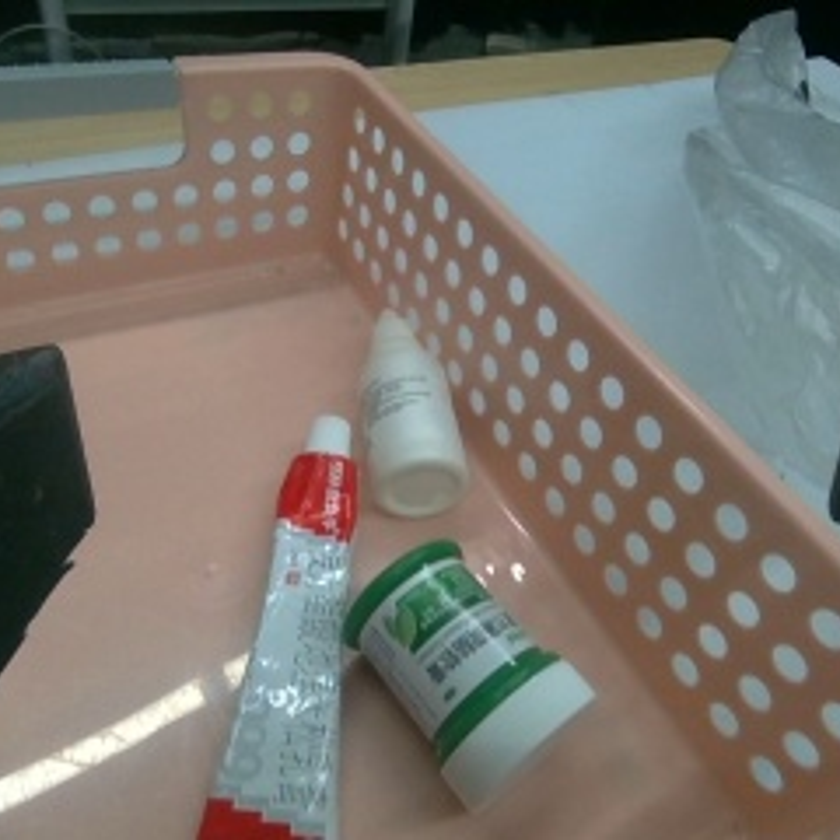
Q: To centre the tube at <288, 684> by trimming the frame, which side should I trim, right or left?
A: Right.
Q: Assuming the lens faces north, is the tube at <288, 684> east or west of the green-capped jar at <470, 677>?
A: West.
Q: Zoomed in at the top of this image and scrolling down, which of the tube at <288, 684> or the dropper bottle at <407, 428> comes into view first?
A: The dropper bottle.
